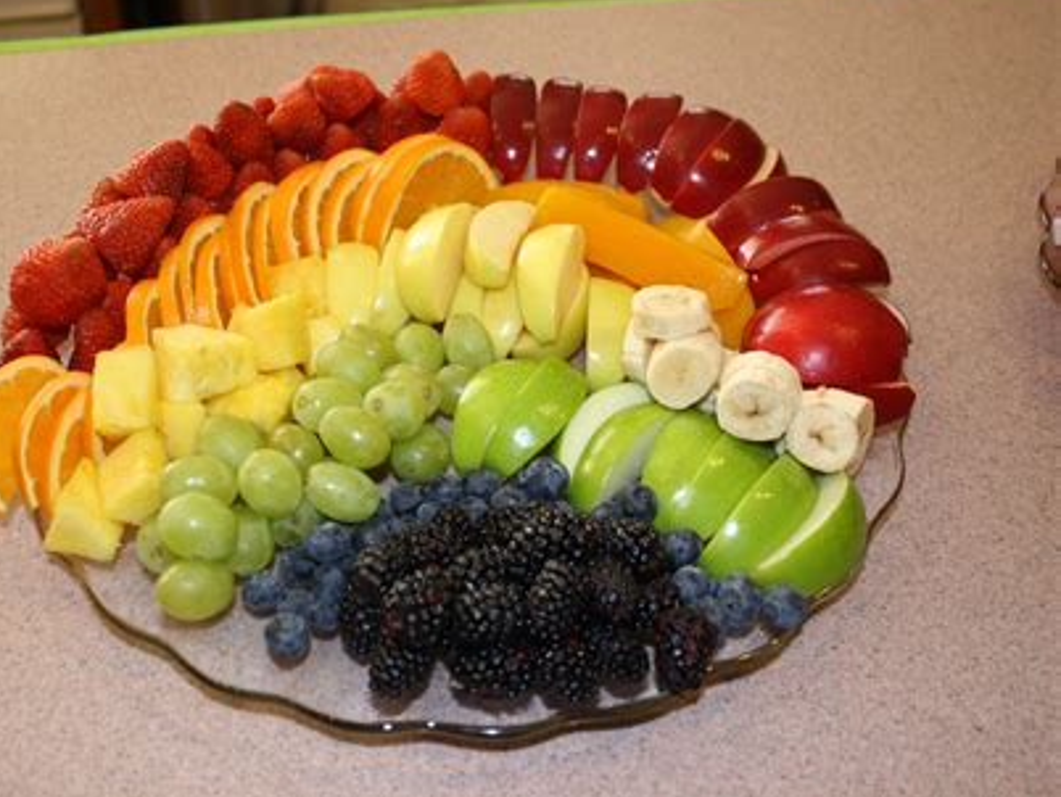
The pineapple chunk seen at (83, 518) has a width of 1.0 inches.
Measured point to point, the orange slice seen at (3, 426) and the green apple slice seen at (761, 518) are 12.1 inches apart.
